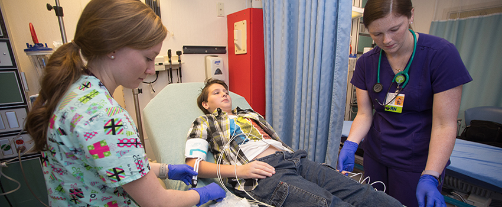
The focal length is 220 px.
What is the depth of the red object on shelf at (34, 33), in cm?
156.0
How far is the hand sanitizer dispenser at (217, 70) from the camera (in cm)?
244.1
